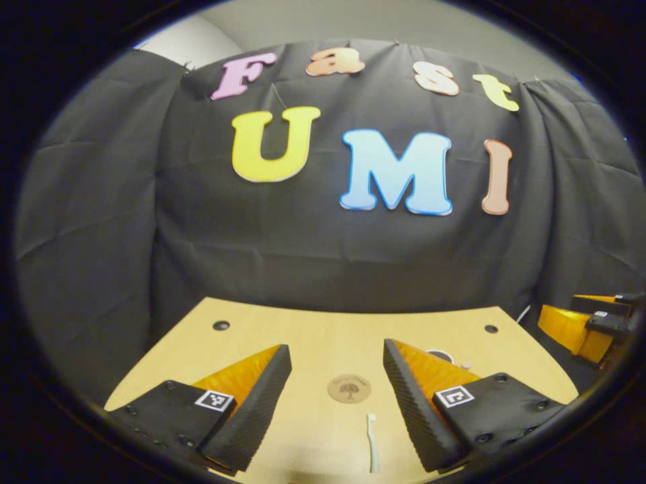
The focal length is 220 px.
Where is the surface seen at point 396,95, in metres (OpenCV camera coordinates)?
(0.293, -0.705, 0.661)

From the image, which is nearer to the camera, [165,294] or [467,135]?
[467,135]

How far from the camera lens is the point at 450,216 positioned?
741 millimetres

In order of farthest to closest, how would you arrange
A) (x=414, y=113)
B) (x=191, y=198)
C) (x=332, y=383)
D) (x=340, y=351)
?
(x=191, y=198), (x=414, y=113), (x=340, y=351), (x=332, y=383)

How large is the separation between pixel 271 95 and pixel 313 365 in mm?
1141

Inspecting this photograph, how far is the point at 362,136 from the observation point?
711 millimetres

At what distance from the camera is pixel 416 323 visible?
2.144ft

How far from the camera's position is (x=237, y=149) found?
784 mm

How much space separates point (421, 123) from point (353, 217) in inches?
21.15

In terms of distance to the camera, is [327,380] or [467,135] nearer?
[327,380]

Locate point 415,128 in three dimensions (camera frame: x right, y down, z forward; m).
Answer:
(0.357, -0.517, 0.688)

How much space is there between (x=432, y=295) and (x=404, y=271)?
19.3 centimetres

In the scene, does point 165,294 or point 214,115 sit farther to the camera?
point 165,294

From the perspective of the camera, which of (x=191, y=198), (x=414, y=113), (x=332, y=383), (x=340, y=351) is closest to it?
(x=332, y=383)

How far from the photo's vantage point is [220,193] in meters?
0.835

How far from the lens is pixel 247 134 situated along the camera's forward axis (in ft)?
2.519

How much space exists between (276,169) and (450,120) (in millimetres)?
777

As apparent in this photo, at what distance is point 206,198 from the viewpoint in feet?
2.772

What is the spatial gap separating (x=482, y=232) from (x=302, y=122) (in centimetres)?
91.5

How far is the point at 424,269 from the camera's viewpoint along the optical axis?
79.5 centimetres

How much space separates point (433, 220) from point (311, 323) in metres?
0.624

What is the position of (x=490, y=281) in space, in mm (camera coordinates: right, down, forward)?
(783, 203, 772)

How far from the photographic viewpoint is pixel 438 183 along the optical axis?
71.7 centimetres
